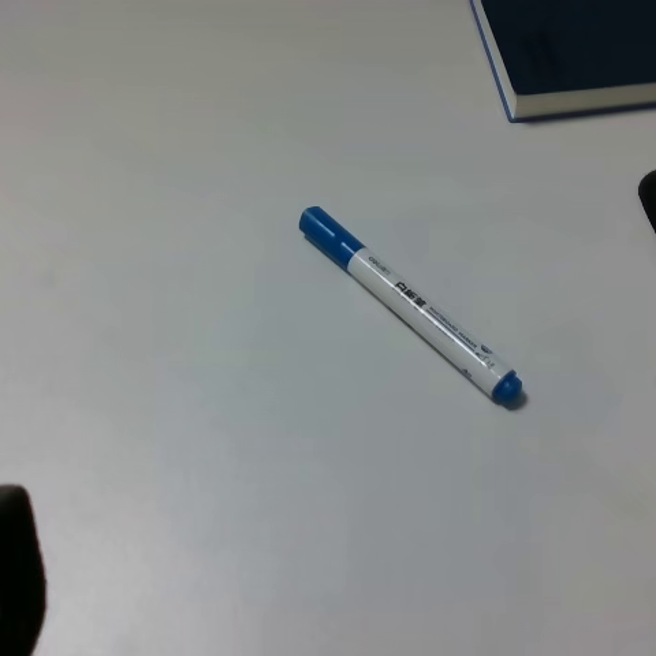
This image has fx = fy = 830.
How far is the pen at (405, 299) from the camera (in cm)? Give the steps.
Physical size ≈ 13.9 cm
Edges: (304, 212), (517, 397)
Apparent size = √((517 − 304)² + (397 − 212)²) = 282 px
Depth = focal length × physical size / apparent size = 830 × 13.9 / 282 = 40.9 cm
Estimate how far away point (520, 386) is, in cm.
36.5
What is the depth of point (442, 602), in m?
0.33
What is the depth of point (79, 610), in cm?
32.1
